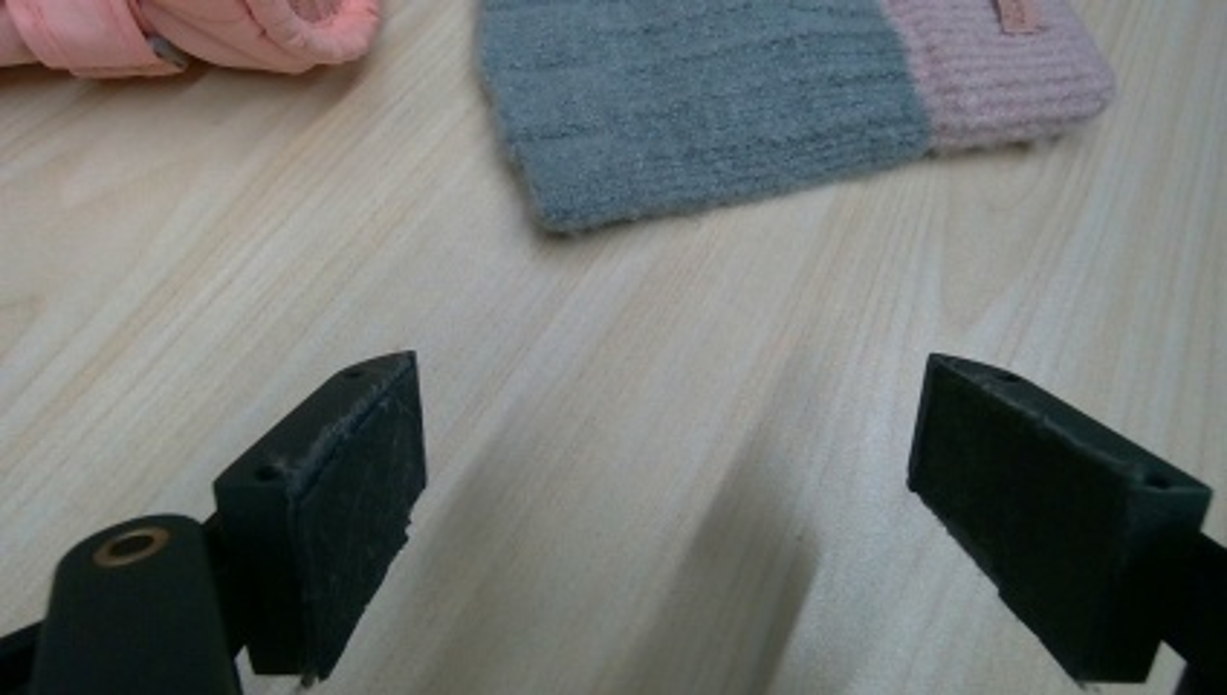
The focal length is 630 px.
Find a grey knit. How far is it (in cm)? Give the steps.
Pixel: (678, 105)
Opposite edges: (499, 115), (924, 115)
Size in the image = 924 - 499 = 425 px
Actual size ≈ 10.2 cm
Distance = focal length * actual size / size in the image = 630 * 10.2 / 425 = 15.1 cm
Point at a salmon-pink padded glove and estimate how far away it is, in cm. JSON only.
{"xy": [91, 36], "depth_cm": 12.5}
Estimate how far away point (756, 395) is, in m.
0.130
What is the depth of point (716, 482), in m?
0.122
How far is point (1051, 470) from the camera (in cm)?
6.9
